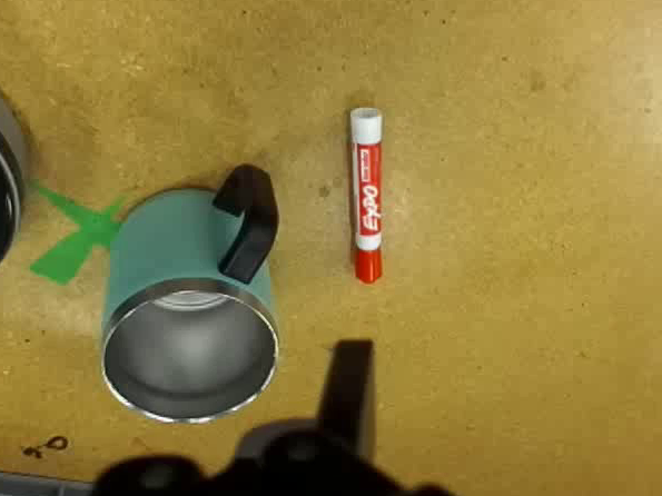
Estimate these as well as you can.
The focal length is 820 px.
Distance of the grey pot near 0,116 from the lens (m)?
It's about 0.455 m away.
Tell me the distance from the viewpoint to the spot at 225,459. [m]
0.645 m, roughly.
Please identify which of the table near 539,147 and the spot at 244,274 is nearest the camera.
Going with the spot at 244,274.
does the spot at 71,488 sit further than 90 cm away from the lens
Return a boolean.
False
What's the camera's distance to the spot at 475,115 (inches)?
The spot at 475,115 sits about 20.2 in away.
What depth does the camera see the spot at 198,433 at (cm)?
It's 62.8 cm away.
